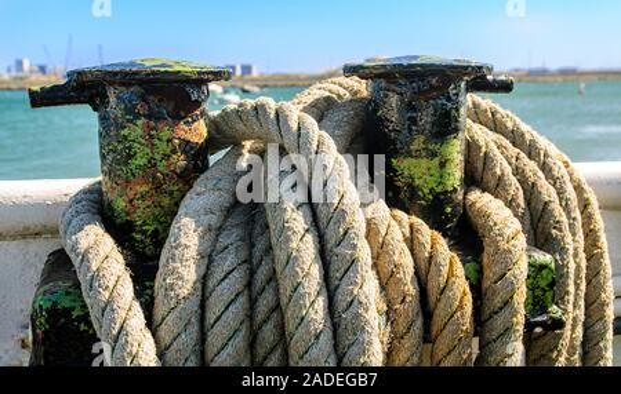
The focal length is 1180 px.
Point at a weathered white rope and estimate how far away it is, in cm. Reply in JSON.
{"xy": [351, 256], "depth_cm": 132.3}
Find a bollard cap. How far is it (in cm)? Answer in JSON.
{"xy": [126, 76], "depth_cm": 138.3}
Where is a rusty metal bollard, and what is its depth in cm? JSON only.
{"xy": [129, 183], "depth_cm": 142.6}
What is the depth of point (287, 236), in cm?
133.1
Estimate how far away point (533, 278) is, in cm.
143.2
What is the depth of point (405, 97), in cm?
145.8
